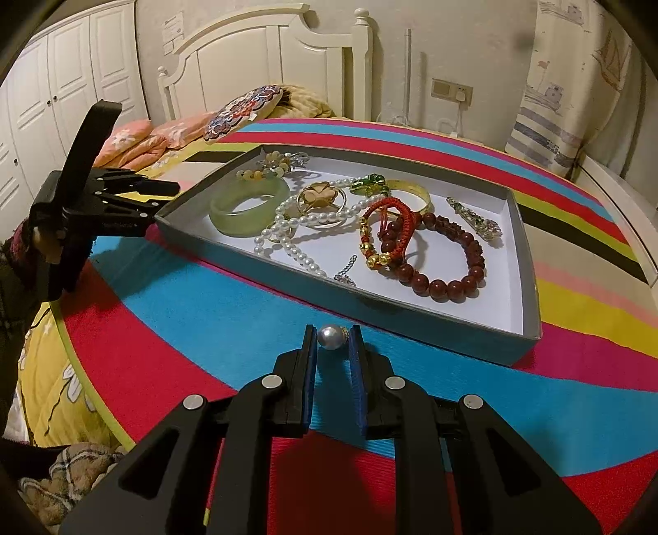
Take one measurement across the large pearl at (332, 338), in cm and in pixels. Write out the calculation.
Actual size ≈ 1.3 cm
Opposite edges: (332, 324), (332, 350)
Apparent size = 350 − 324 = 26 px
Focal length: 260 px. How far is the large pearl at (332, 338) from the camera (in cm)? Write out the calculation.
Depth = focal length × actual size / apparent size = 260 × 1.3 / 26 = 13.0 cm
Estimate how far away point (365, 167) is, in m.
0.251
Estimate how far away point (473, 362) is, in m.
0.120
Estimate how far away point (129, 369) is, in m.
0.121
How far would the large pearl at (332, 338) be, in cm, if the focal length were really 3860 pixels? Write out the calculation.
Depth = focal length × actual size / apparent size = 3860 × 1.3 / 26 = 193.0 cm
